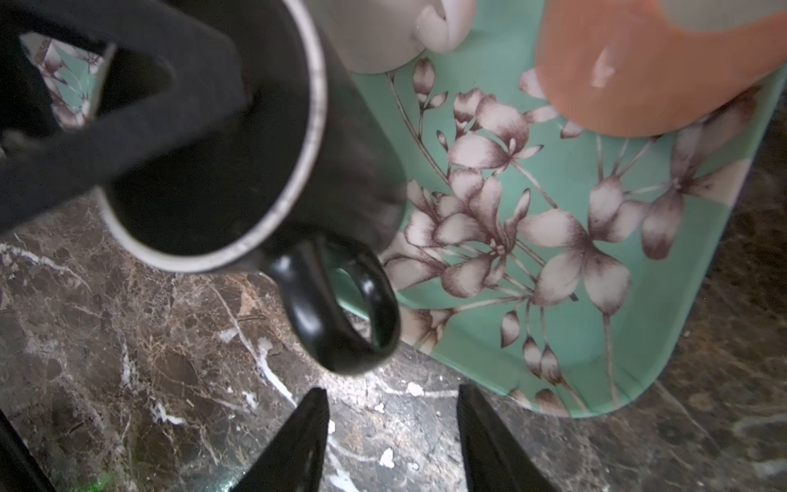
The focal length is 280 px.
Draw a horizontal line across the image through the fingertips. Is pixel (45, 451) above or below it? Below.
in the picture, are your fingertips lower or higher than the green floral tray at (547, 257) Lower.
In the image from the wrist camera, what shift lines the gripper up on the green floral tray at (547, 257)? Right: 7.9 cm, then up: 1.9 cm.
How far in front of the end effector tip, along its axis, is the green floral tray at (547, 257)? Around 5.8 cm.
